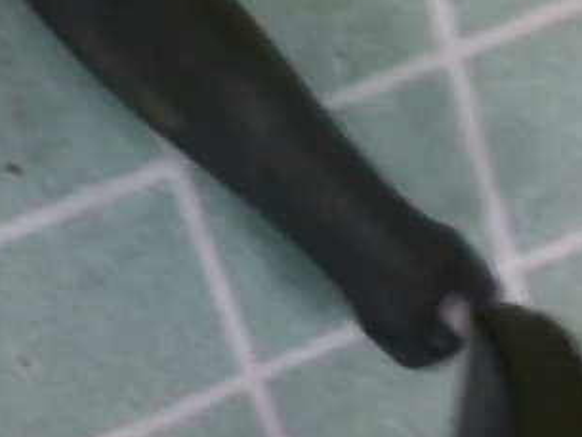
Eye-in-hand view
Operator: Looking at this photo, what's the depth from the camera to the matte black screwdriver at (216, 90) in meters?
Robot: Relative to the camera, the matte black screwdriver at (216, 90) sits at a depth of 0.165m.
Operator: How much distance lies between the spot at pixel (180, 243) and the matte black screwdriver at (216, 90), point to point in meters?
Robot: As the crow flies, the spot at pixel (180, 243) to the matte black screwdriver at (216, 90) is 0.036m.
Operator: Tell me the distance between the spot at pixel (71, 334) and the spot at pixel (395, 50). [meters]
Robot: From the spot at pixel (71, 334) to the spot at pixel (395, 50) it is 0.072m.
